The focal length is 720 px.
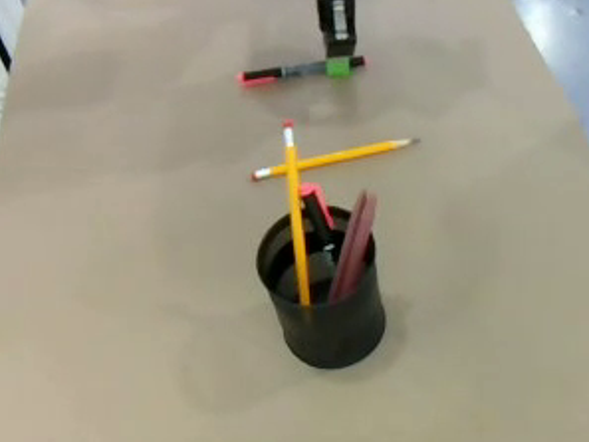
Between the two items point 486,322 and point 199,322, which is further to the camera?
point 199,322

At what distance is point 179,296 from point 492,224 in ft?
0.896

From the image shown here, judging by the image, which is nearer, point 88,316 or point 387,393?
point 387,393

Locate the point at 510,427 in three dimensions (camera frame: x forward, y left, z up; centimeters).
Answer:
(48.6, -15.4, -14.8)

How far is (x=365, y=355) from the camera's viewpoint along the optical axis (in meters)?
0.543

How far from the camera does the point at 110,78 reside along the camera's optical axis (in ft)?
2.642

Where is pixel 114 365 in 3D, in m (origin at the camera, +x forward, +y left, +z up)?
(0.579, 0.152, -0.116)

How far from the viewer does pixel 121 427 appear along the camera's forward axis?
0.544m

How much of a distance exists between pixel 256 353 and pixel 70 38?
1.719ft

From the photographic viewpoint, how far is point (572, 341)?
51.7 cm

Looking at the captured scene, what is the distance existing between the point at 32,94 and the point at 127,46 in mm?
126

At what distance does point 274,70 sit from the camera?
73.7cm

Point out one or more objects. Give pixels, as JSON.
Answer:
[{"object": "black mesh pen holder", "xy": [324, 304]}]

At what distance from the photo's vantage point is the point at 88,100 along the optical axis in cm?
78.8

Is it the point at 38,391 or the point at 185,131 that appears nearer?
the point at 38,391

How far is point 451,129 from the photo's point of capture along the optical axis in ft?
2.189

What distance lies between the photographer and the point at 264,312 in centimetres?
58.3

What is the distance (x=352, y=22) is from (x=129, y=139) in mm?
256
